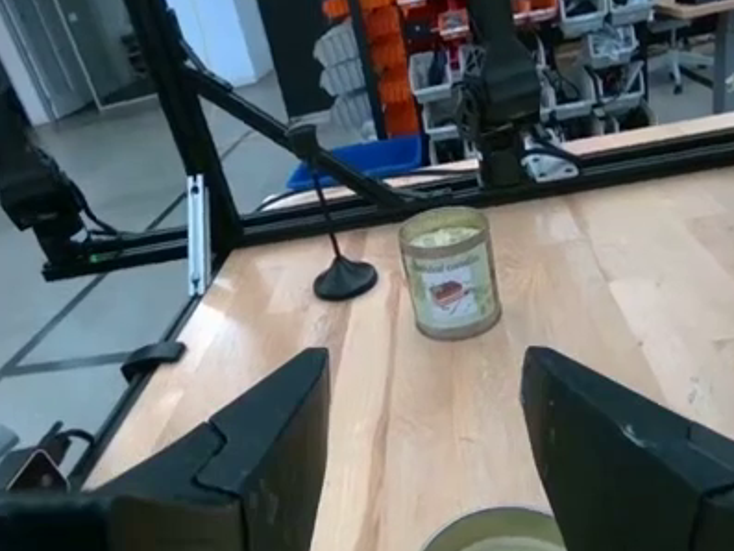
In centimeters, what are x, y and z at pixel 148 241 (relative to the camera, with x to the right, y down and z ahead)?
(-30.1, -4.7, 82.2)

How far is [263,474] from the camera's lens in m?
0.07

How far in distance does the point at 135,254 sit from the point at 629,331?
61.9cm

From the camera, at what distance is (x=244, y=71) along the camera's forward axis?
4.52 m

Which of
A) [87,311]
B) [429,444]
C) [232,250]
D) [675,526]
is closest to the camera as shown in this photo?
[675,526]

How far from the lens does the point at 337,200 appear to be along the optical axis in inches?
31.70

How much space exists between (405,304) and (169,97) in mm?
368

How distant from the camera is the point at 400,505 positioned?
37.3cm

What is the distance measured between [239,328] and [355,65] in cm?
228.6

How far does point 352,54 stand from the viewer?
2.64 meters

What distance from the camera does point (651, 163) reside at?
0.70 metres

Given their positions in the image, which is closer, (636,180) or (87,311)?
(636,180)

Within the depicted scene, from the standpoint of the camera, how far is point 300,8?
3293 millimetres

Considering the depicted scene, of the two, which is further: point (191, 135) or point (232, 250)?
point (232, 250)

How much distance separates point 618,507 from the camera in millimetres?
74

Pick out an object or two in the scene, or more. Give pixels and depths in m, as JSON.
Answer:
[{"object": "jar", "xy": [450, 274], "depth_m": 0.479}]

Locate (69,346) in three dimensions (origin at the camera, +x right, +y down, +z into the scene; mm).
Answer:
(-1188, 284, 2373)

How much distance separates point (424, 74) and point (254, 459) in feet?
8.55
